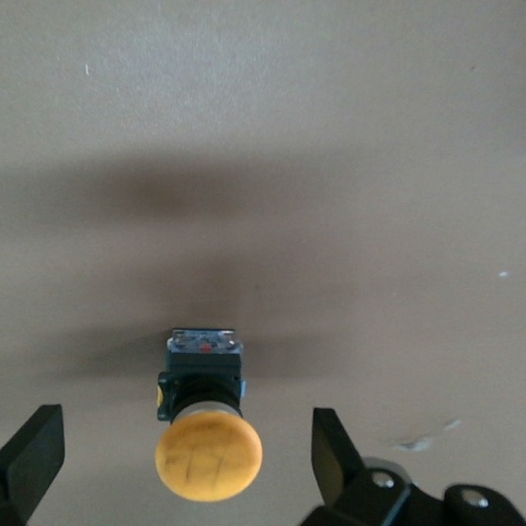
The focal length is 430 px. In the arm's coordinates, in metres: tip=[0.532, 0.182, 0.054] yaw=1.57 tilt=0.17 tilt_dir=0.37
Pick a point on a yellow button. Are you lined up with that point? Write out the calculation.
Yellow button: at (210, 452)
Spot straight below the gripper: (191, 419)
Offset right in the picture ≈ 0.006 m
Offset up in the picture ≈ -0.002 m
Picture right, in the arm's axes = (cos(yaw), sin(yaw)) = (cos(1.57), sin(1.57)) = (0.001, 1.000)
Picture up, in the arm's axes = (-sin(yaw), cos(yaw)) = (-1.000, 0.001)
Move = offset right × picture right + offset up × picture up = 0.006 × (0.001, 1.000) + (-0.002) × (-1.000, 0.001) = (0.002, 0.006) m
Goal = tip + move = (0.532, 0.182) + (0.002, 0.006) = (0.534, 0.188) m
Distance to move = √(0.002² + 0.006²) = 0.006 m
Lined up (within 0.02 m)? 0.006 < 0.02, so yes
